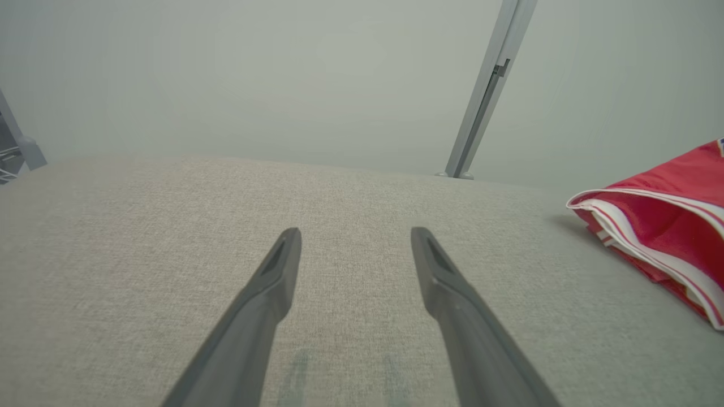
Is point (651, 114) nearer to the camera than point (125, 115), or the other way round? Answer: point (125, 115)
I want the depth gap: how far behind point (186, 204) is point (343, 120)? Give it in cm. Answer: 34
please estimate depth for point (171, 368)
Give it in cm. Answer: 14
Is point (659, 189) less than 10 centimetres out from the lens? Answer: No.
please estimate depth for point (598, 154)
Give it in cm. Answer: 71
